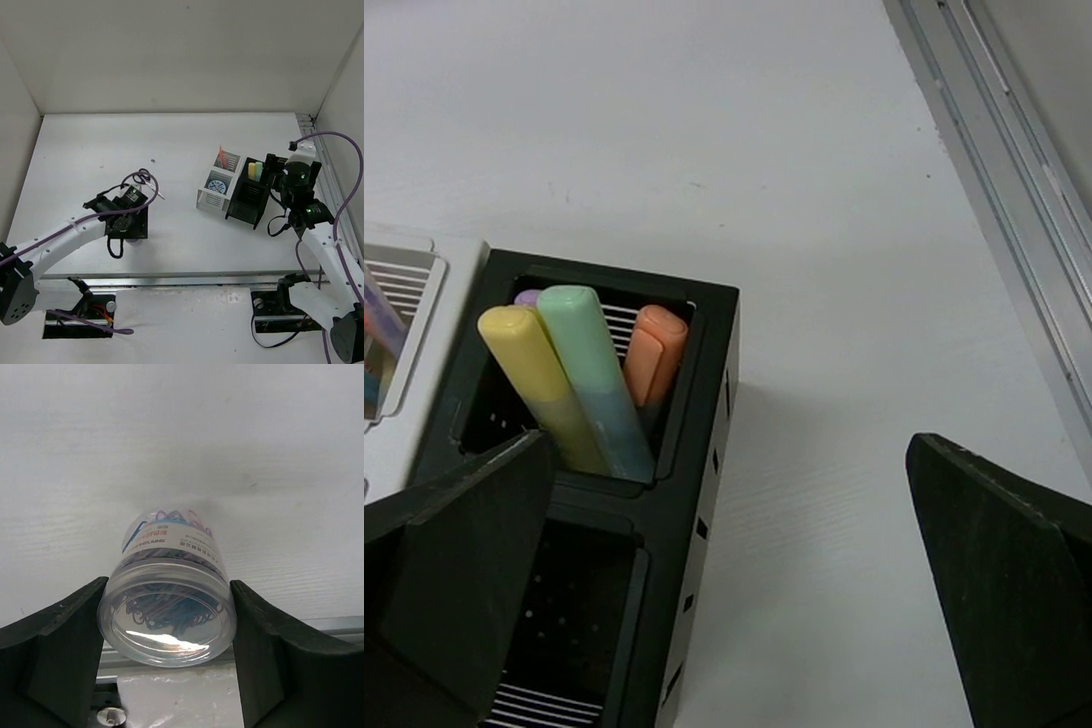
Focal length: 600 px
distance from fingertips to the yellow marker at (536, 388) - 11.7 centimeters
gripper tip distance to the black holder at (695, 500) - 7.4 centimeters
